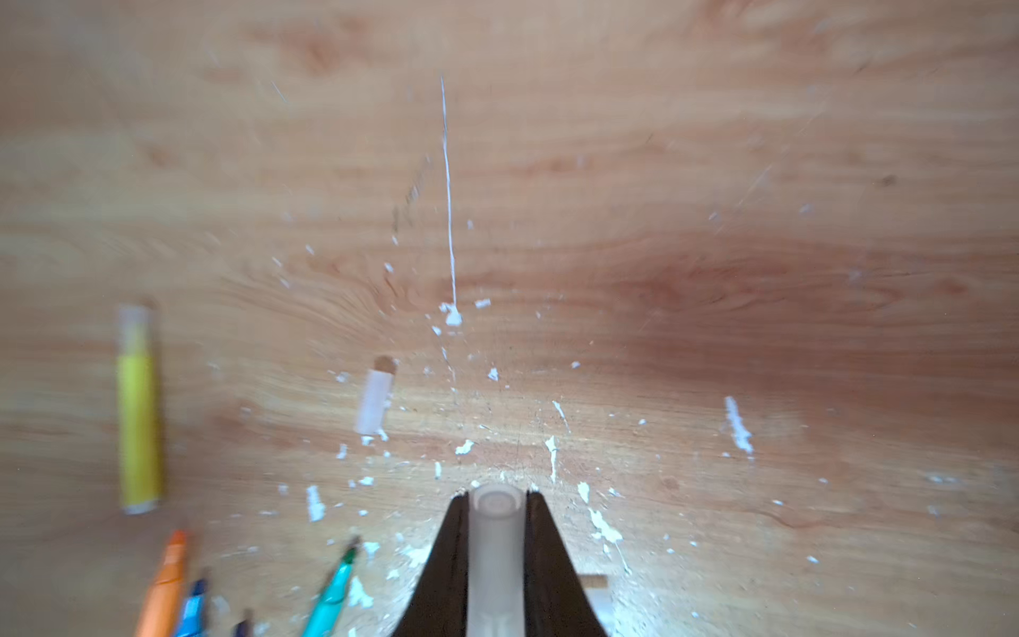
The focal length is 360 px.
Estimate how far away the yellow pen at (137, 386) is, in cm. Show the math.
True size ≈ 13.7 cm
Edge pixels: (135, 306), (142, 513)
Apparent size = √((142 - 135)² + (513 - 306)²) = 207 px
Distance from the camera = focal length × true size / apparent size = 360 × 13.7 / 207 = 23.8 cm
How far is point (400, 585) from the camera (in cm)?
20.8
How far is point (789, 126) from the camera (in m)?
0.224
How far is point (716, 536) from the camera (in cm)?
18.9
